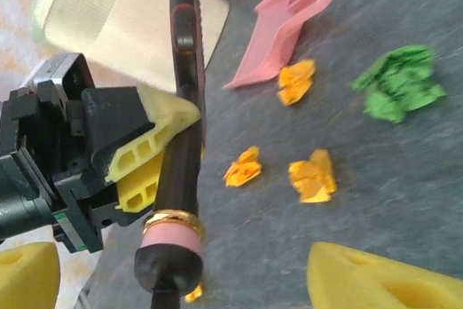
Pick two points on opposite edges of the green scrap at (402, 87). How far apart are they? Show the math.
Actual size ≈ 4.4 cm
Edges: (383, 56), (415, 108)
Apparent size = √((415 − 383)² + (108 − 56)²) = 61 px
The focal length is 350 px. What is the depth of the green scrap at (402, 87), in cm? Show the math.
Distance from the camera = focal length × actual size / apparent size = 350 × 4.4 / 61 = 25.2 cm
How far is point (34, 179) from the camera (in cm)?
17.0
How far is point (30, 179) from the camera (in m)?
0.17
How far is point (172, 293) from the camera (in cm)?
13.8
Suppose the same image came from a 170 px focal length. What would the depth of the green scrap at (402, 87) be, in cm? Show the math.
Distance from the camera = focal length × actual size / apparent size = 170 × 4.4 / 61 = 12.3 cm
